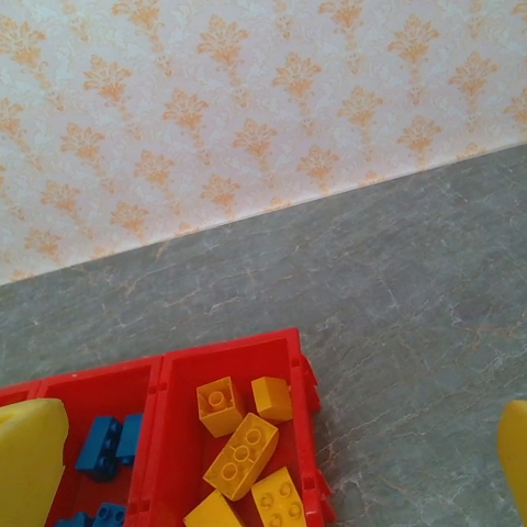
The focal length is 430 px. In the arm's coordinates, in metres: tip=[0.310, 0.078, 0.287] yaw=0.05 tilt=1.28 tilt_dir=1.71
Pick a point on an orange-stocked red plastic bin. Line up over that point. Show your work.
Orange-stocked red plastic bin: at (159, 489)
Going straight down, the gripper lands: below the image
Error right in the image ~ -0.150 m
Error up in the image ~ 0.065 m
Image right, in the arm's axes = (cos(yaw), sin(yaw)) = (cos(0.05), sin(0.05)) = (0.999, 0.050)
Image up, in the arm's axes = (-sin(yaw), cos(yaw)) = (-0.050, 0.999)
Move = error right * image right + error up * image up = -0.150 * (0.999, 0.050) + 0.065 * (-0.050, 0.999) = (-0.153, 0.057) m
Target = tip + move = (0.310, 0.078) + (-0.153, 0.057) = (0.157, 0.135) m
Distance to move = sqrt((-0.153)**2 + 0.057**2) = 0.163 m
Lined up before moving (within 0.02 m)? 0.163 >= 0.02, so no
